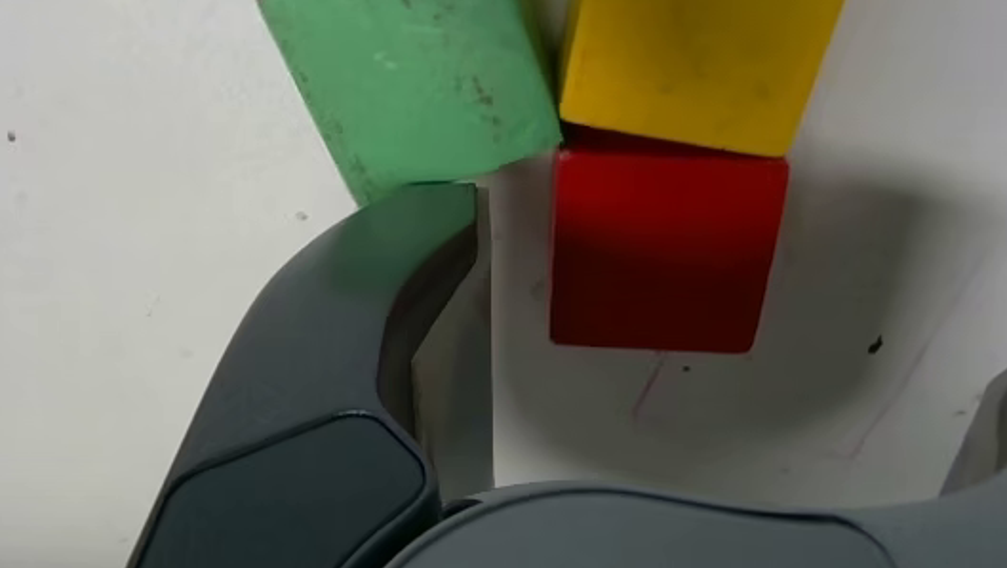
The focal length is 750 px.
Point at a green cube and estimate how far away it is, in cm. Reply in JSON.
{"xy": [414, 44], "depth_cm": 12.3}
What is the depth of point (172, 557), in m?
0.07
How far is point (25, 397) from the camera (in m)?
0.22
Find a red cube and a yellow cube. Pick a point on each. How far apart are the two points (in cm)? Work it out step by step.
Red cube: at (659, 246), depth ≈ 13.6 cm
Yellow cube: at (716, 0), depth ≈ 11.7 cm
Gap in the image plane ≈ 3.8 cm
Depth gap = 13.6 - 11.7 = 1.9 cm
Total distance = sqrt(gap in the image plane^2 + depth gap^2) = sqrt(3.8^2 + 1.9^2) = 4.2 cm
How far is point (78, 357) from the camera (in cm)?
20.9
